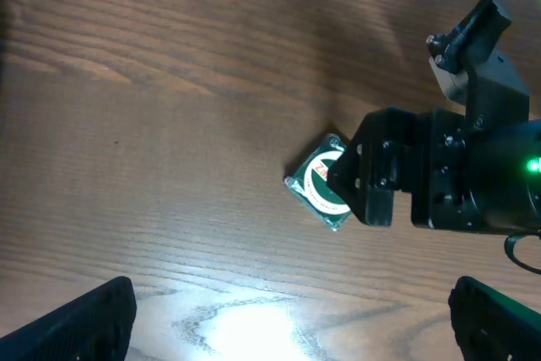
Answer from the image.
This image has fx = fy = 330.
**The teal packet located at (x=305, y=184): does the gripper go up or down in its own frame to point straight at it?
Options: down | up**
down

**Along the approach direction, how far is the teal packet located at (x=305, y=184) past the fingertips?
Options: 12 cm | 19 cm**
19 cm

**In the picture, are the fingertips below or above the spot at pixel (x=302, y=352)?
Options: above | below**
above

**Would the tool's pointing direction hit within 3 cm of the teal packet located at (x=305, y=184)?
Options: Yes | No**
No

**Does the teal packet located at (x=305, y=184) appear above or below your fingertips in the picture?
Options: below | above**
above

